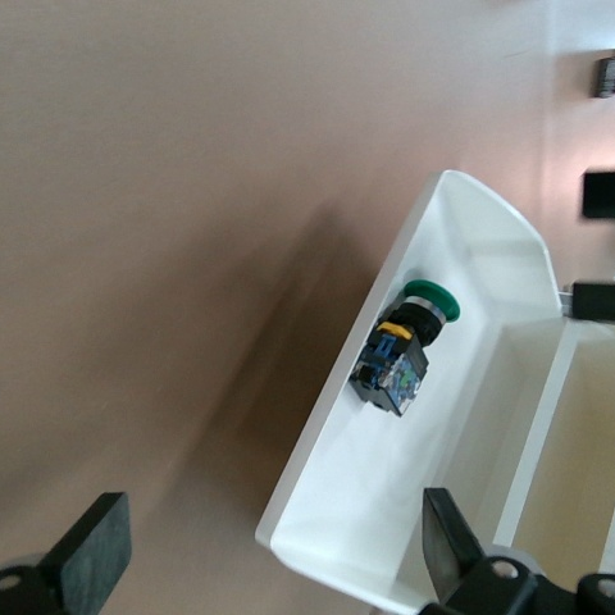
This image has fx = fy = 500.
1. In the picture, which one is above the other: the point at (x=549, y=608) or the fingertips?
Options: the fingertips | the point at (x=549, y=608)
the fingertips
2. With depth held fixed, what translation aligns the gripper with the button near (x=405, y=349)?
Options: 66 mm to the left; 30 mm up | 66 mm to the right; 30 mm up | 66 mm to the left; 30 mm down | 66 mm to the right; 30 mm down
66 mm to the right; 30 mm up
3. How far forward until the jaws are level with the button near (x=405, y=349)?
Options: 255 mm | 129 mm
129 mm
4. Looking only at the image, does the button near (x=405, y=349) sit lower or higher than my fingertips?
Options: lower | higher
higher
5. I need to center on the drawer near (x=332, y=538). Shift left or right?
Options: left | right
right
